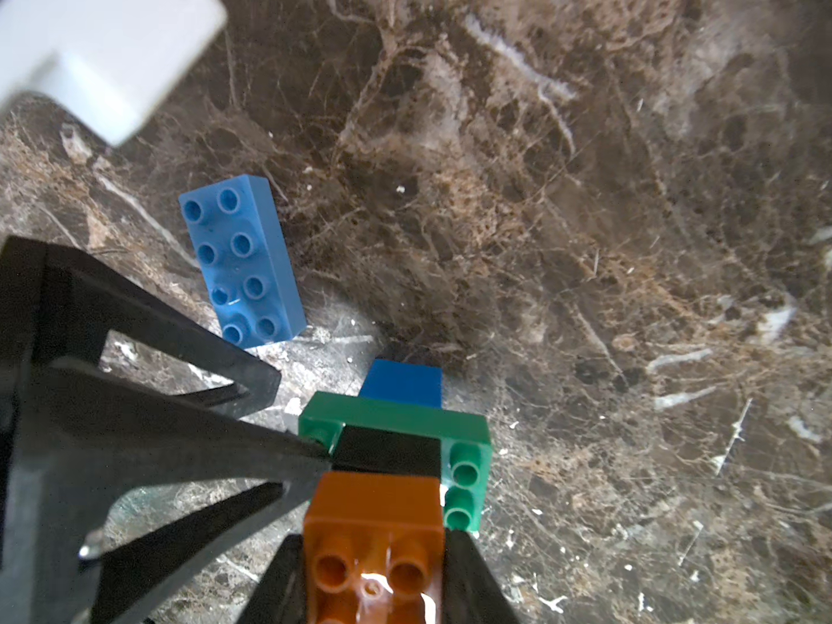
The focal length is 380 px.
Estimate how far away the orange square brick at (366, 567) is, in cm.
8.5
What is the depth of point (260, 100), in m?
0.159
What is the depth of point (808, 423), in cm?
15.8
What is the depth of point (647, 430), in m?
0.169
